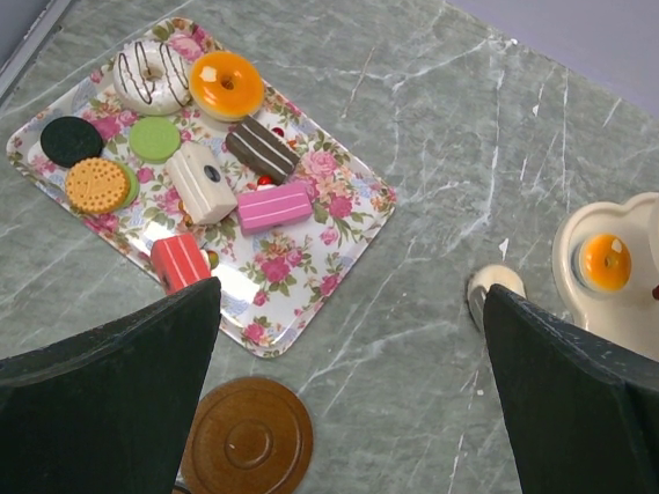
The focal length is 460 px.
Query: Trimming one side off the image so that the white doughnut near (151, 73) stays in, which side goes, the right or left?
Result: Right.
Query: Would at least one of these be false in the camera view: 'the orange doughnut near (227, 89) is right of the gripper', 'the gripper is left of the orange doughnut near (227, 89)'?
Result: Yes.
